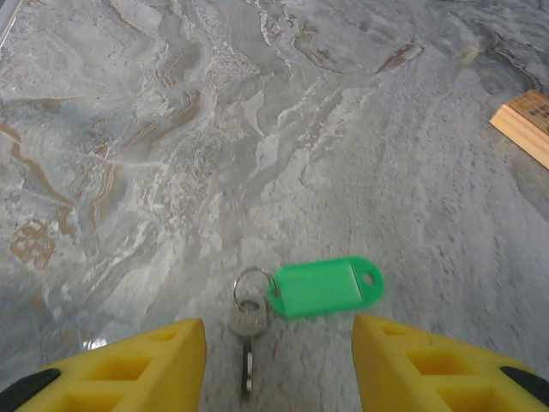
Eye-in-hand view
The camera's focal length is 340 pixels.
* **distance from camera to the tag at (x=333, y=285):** 136 millimetres
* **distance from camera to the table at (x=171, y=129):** 182 millimetres
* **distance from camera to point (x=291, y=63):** 219 millimetres
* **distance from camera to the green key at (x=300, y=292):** 134 millimetres
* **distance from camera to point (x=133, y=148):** 173 millimetres
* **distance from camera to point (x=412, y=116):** 199 millimetres
